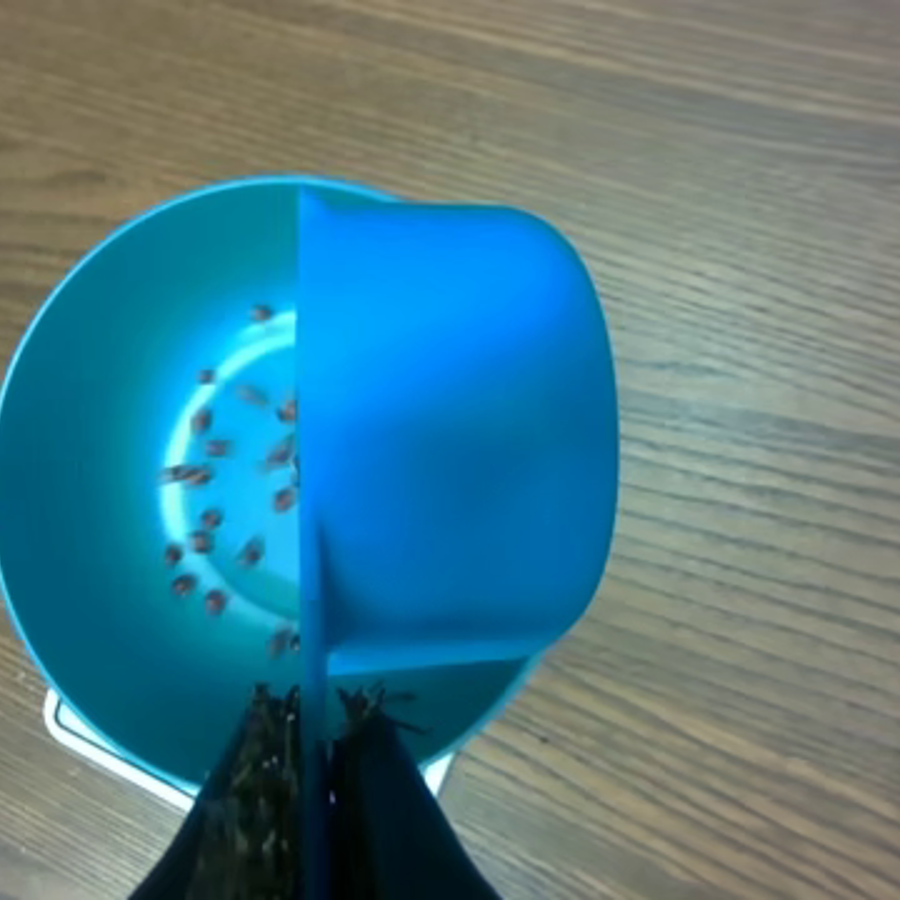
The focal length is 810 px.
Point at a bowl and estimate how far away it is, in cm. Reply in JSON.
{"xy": [153, 663], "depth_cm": 25.5}
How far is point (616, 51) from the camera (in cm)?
30.2
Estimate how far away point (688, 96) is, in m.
0.295
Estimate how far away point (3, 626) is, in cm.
34.4
